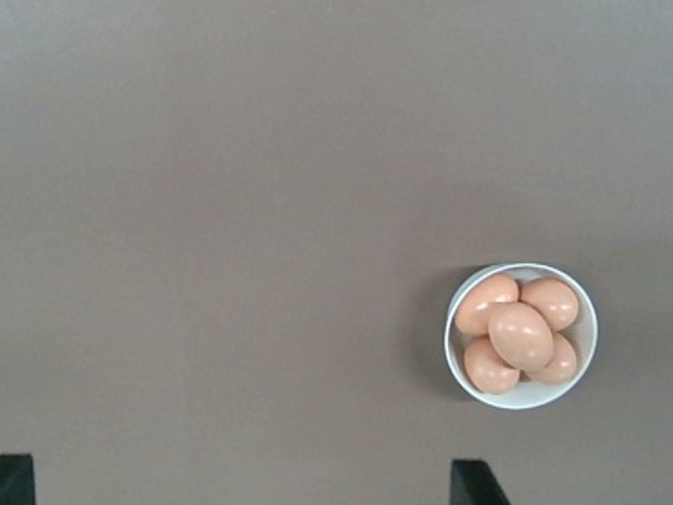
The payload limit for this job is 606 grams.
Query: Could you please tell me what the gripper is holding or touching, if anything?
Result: The gripper does not appear to be holding or touching anything.
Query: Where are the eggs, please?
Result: In the round white bowl
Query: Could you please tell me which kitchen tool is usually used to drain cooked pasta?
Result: A colander
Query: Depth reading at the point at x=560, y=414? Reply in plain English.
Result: Around 626 millimetres.
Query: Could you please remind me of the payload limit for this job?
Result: The payload limit for this job is 606 grams.
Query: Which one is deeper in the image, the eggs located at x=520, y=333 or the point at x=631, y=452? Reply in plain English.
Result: I think the point at x=631, y=452.
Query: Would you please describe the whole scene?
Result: A round white bowl holding five visible light brown eggs sits on a plain grayish-brown surface, toward the right side. Two dark gripper tips show at the bottom edge, and the rest of the surface is empty.
